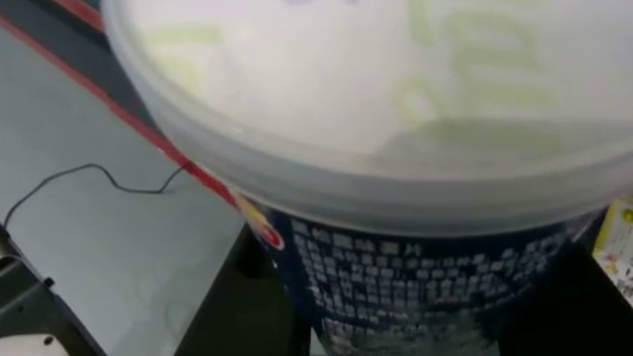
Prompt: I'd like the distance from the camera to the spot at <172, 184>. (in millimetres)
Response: about 1447 millimetres

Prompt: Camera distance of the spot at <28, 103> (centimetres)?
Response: about 169.3 centimetres

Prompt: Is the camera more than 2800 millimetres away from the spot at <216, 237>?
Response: no

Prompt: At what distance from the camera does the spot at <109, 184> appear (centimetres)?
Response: about 149.0 centimetres

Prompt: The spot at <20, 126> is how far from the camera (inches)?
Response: about 64.8 inches

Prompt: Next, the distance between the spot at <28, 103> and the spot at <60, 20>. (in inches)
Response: about 12.9 inches

